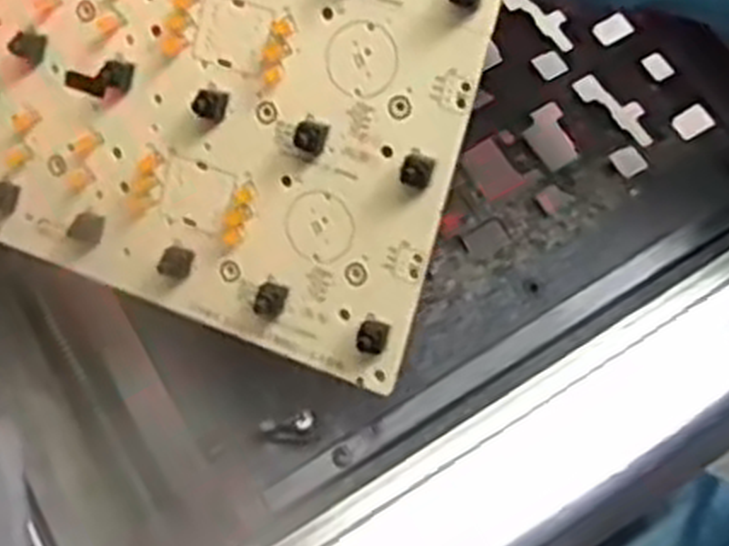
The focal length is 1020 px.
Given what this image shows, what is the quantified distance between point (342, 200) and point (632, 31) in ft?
0.614

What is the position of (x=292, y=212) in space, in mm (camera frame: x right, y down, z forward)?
(-22, -19, 313)

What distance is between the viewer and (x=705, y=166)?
405 millimetres

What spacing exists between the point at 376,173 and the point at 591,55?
0.165 metres

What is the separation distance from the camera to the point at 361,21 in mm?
292

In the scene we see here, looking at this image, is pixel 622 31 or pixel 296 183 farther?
pixel 622 31

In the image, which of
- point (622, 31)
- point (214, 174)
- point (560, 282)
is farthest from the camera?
point (622, 31)

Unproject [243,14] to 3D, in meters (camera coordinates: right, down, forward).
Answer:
(-0.037, -0.079, 0.304)

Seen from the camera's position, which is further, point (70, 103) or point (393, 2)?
point (70, 103)

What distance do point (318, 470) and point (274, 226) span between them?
9.4cm

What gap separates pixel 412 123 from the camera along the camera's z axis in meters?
0.294

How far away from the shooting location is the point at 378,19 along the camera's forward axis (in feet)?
0.953

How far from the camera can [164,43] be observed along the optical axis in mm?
314

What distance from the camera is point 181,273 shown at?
328 millimetres

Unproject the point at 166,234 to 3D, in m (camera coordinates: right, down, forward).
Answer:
(-0.064, -0.013, 0.329)

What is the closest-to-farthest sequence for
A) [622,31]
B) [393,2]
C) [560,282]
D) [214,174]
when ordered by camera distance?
[393,2]
[214,174]
[560,282]
[622,31]

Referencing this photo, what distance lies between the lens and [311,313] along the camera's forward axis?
1.041ft

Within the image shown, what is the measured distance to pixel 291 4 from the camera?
298 millimetres

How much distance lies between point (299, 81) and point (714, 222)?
7.24 inches

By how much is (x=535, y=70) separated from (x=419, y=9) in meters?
0.149

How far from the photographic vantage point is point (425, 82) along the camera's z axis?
0.290 metres

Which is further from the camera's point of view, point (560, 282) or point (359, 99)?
point (560, 282)

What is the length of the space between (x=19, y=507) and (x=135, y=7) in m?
0.162
